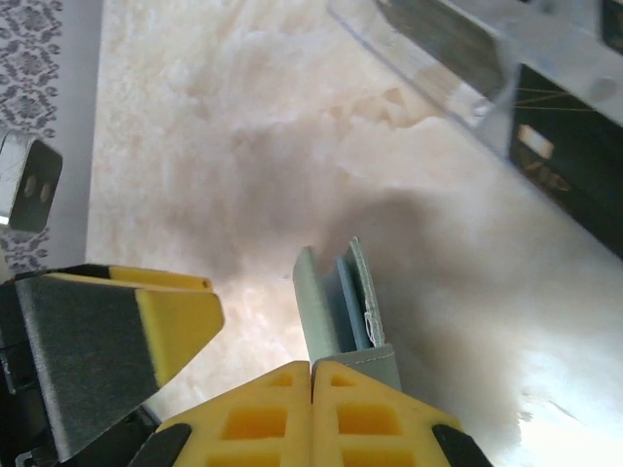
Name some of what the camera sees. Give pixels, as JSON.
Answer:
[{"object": "clear plastic tray", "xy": [458, 68]}]

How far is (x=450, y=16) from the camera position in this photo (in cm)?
11.5

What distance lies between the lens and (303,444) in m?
0.060

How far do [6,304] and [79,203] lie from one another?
53.3cm

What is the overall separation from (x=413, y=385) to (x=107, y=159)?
0.474 m

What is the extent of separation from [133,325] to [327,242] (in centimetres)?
11.4

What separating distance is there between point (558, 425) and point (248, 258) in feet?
0.639

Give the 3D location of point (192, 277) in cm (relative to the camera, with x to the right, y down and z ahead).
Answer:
(-7.6, 2.6, 24.4)

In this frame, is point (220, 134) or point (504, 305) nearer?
point (504, 305)

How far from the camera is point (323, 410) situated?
68mm

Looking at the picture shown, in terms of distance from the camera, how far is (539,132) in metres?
0.113

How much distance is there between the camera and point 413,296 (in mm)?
177

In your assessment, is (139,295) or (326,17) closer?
(139,295)

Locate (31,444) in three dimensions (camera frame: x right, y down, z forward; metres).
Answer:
(-0.094, 0.069, 0.127)

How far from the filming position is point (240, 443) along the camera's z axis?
5.9 centimetres

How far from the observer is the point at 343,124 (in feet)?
0.685

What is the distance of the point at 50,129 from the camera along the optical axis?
0.548 metres
